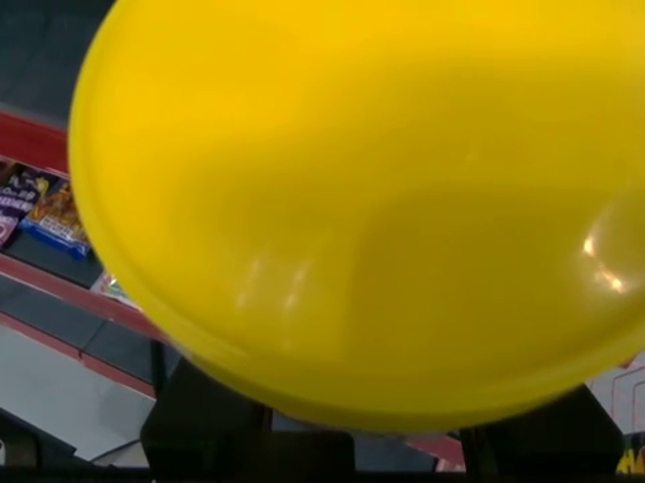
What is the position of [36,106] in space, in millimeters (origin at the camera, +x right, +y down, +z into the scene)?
(-233, -110, 358)

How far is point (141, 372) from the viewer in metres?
1.072

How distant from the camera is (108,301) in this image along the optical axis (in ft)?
2.398

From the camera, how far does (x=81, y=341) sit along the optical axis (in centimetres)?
112.4

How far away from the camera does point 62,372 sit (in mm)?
1171

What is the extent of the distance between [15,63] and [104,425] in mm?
989

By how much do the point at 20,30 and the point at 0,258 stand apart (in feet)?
1.698

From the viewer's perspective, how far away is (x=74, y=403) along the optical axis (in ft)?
3.744

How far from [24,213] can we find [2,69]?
0.509m

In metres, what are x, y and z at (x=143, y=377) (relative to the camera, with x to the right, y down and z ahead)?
(-0.435, 0.331, 1.067)

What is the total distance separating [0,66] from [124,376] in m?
0.876

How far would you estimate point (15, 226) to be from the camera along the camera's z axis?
80.3 cm

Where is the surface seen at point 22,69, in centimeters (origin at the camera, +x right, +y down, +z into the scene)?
(-26.9, -15.5, 39.3)

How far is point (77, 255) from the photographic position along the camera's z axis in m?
0.763

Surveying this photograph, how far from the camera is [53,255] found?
0.772m

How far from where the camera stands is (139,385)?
108.9cm
